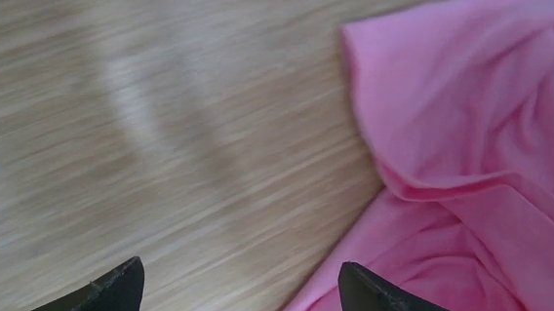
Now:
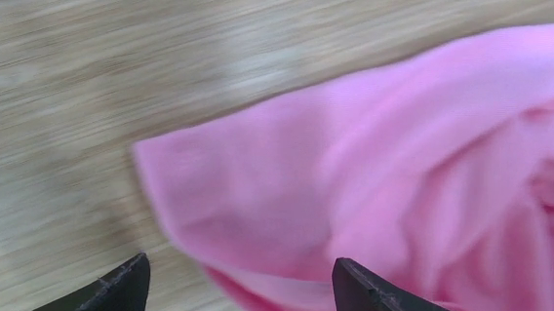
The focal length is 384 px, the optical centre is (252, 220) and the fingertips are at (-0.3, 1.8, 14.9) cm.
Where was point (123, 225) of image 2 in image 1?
[303, 77]
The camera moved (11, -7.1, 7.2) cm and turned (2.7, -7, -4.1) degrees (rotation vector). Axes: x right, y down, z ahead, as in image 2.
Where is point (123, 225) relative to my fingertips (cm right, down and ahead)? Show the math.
Same point in image 1: (303, 77)
Lens distortion: small
With the camera's turn undone = (303, 77) rotated by (-2.7, 7, 4.1) degrees = (360, 100)
Shift in x = 360 - 123 = 237 px
Pixels from centre = 360 - 252 = 108 px
Depth = (focal length · move right - pixels from centre · move ahead) / shift = (384 · 11 - 108 · 7.2) / 237 = (4224 - 777.6) / 237 = 3446.4 / 237 = 14.5 cm
Right of the camera = (x - centre x) · depth / focal length = (123 - 252) · 14.5 / 384 = -4.9 cm
Down from the camera = (y - centre y) · depth / focal length = (225 - 220) · 14.5 / 384 = 0.2 cm
Offset = (right, down, depth) - fingertips = (-4.9, 0.2, 14.5) - (-0.3, 1.8, 14.9) = (-4.6, -1.6, -0.4) cm
If I closed now, would that point be between the fingertips? maybe
